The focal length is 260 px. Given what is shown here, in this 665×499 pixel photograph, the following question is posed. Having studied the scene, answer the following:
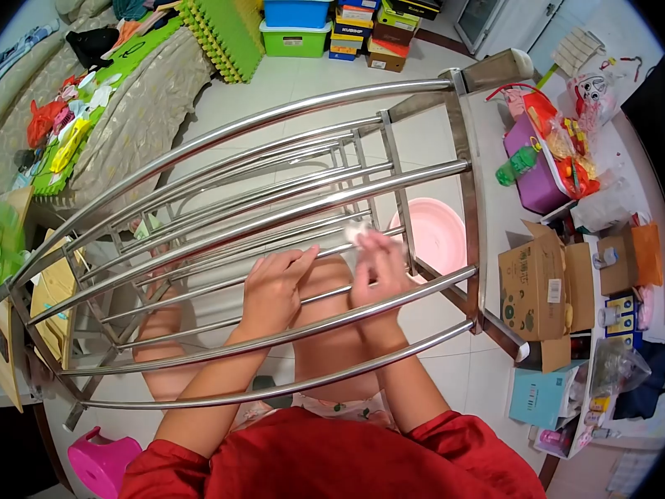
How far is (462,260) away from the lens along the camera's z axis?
0.888 meters

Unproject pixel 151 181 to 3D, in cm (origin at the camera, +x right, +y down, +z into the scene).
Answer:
(-68.0, -25.6, 76.0)

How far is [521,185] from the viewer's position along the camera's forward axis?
1.092 m

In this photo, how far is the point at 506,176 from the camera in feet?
3.703

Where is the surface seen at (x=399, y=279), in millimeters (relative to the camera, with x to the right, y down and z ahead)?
(81, 36, 300)

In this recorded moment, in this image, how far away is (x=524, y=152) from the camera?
35.85 inches

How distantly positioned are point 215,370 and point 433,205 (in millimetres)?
897

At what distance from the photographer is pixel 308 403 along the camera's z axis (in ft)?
1.230

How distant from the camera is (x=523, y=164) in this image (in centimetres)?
95.0

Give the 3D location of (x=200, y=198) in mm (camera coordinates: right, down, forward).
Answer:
(-558, -216, 964)

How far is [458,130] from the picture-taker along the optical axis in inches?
6.23

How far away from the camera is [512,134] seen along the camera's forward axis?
1.181 meters

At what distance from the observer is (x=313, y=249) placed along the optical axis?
1.100 ft
